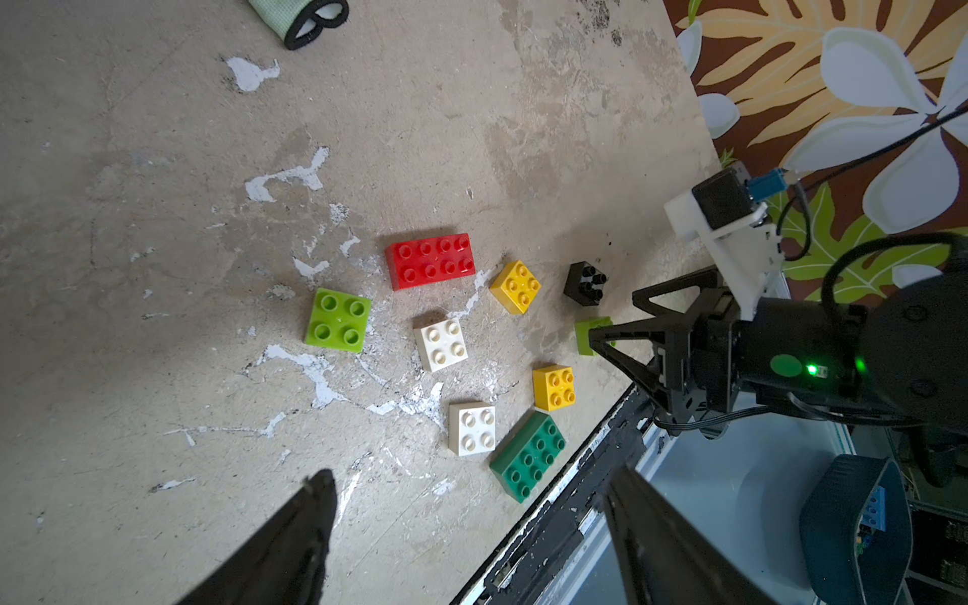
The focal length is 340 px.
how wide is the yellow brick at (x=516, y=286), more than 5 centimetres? no
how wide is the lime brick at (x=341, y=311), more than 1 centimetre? yes
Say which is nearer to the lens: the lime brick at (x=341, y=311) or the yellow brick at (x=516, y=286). the lime brick
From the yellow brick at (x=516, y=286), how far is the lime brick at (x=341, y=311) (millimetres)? 143 millimetres
